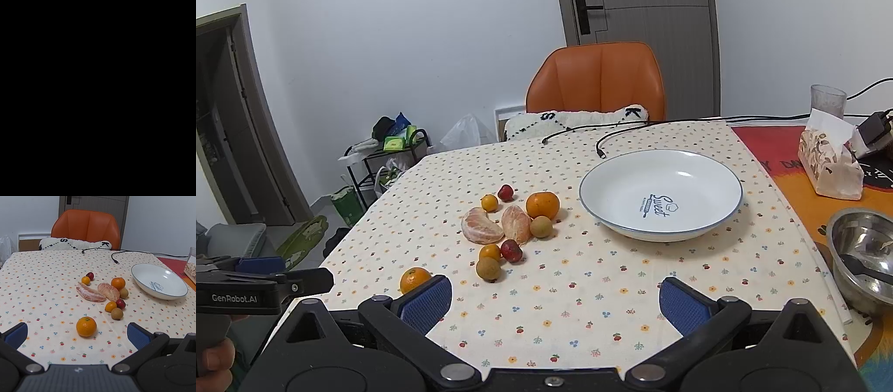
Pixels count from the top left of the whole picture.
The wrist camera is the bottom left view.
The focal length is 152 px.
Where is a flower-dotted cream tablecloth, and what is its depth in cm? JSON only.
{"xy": [43, 294], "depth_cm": 38.3}
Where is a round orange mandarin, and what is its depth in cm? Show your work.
Pixel: (86, 327)
Edges: (85, 316), (87, 337)
Span in pixels = √((87 − 85)² + (337 − 316)²) = 21 px
Real span ≈ 3.9 cm
Distance = focal length × real span / span in pixels = 152 × 3.9 / 21 = 28.2 cm
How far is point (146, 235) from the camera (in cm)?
144.6
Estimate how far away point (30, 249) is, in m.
1.71
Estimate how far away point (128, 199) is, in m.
1.66
